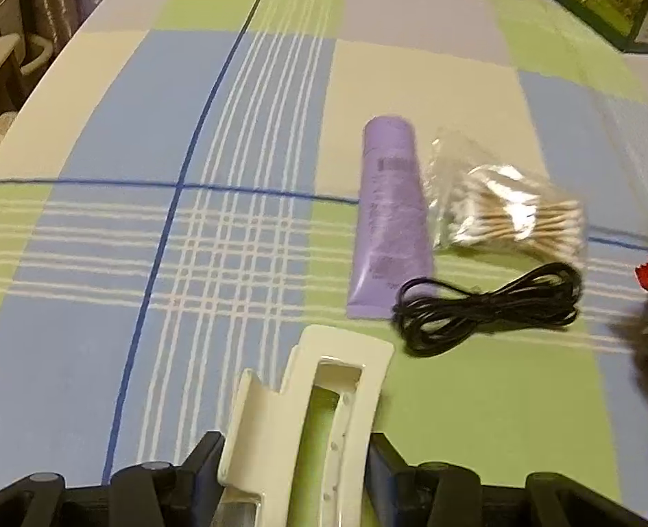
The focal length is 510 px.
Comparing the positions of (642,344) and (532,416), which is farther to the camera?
(642,344)

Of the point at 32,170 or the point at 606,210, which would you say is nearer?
the point at 32,170

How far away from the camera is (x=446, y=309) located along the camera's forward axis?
211 mm

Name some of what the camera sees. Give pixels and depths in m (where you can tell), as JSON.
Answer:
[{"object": "coiled black cable", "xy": [489, 307]}, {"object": "white plastic holder", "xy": [310, 440]}, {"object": "checked tablecloth", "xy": [201, 90], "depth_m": 0.305}, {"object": "purple tube", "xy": [389, 214], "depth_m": 0.235}]

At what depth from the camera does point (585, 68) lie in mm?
388

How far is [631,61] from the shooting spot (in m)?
0.420

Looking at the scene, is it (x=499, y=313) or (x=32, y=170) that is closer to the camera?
(x=499, y=313)

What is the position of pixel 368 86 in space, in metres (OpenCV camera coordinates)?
(0.030, -0.117, 0.323)

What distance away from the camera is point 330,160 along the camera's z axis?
27.6 centimetres

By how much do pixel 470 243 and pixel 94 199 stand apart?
191 mm

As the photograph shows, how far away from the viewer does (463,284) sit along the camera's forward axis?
23.7cm

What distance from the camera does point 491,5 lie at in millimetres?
436

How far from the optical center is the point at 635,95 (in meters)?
0.376

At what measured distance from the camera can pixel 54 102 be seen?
29.2 cm

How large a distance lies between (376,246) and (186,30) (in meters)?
0.243

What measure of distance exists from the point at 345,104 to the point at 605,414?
8.97 inches

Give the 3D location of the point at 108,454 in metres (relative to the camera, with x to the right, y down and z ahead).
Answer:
(-0.082, 0.071, 0.172)

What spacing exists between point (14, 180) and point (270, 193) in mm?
149
